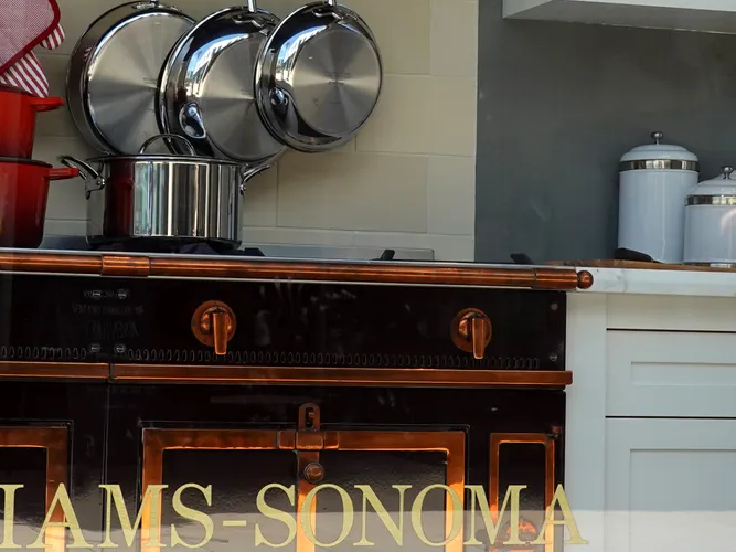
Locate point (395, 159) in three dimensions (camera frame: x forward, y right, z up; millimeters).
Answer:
(1915, 39, 163)

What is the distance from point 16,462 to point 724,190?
34.9 inches

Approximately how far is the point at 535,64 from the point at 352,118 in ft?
0.85

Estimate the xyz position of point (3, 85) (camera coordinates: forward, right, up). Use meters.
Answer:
(1.56, -0.42, 0.22)

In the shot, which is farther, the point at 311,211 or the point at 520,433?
the point at 311,211

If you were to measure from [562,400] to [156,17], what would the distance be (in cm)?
75

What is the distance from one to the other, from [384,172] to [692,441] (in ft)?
1.87

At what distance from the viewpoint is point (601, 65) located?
1.77 metres

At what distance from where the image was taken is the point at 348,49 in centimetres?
185

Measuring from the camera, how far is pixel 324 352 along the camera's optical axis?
152cm

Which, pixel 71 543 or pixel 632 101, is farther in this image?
pixel 632 101

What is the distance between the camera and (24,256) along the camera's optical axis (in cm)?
144

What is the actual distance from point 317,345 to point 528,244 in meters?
0.38

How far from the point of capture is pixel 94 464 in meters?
1.45

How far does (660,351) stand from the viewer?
1.63 m

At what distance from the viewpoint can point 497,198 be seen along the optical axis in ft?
6.02

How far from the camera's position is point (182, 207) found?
1.60 m

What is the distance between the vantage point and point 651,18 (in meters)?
1.73

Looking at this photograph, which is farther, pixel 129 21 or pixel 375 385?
pixel 129 21

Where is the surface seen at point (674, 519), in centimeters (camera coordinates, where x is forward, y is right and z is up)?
(163, 36, -29)

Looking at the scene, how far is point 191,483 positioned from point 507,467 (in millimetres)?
360
